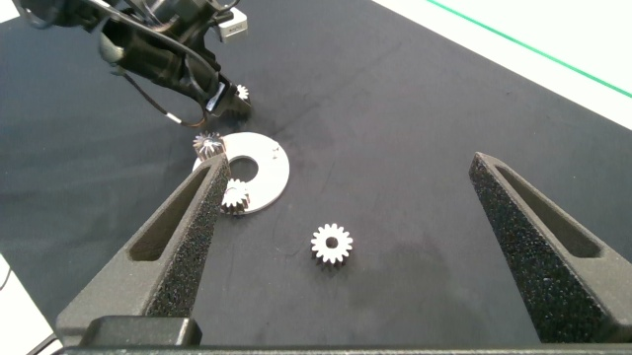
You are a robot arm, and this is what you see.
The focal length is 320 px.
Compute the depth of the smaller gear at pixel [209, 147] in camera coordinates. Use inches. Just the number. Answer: 18.1
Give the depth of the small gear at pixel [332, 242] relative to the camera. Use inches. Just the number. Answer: 16.0
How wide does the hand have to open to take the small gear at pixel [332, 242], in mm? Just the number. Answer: 46
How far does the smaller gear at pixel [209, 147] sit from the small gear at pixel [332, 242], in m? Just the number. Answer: 0.221
